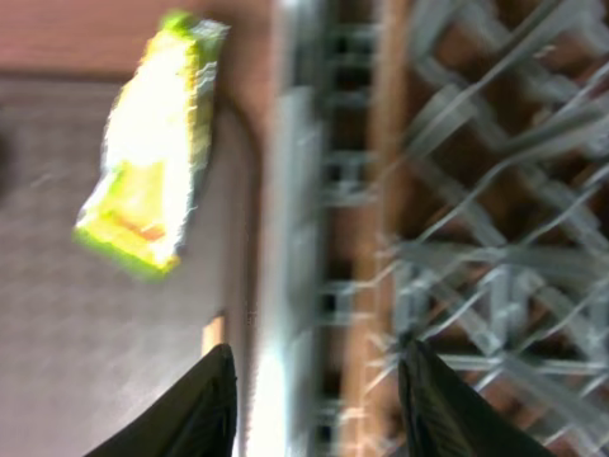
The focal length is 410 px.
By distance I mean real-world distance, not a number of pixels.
Measured point to point, the spot at 194,361 and the spot at 250,309 are 1.7 inches apart.
Measured point to point, the spot at 71,180 and the spot at 305,114 are 6.5 inches apart.
Measured point to point, the spot at 580,187 and the spot at 495,400 are 4.7 inches apart.
Judging by eye, the spot at 194,361 is 8.9 inches from the camera.
Looking at the spot at 580,187 and the spot at 305,114, what sits nearer the lens is the spot at 305,114.
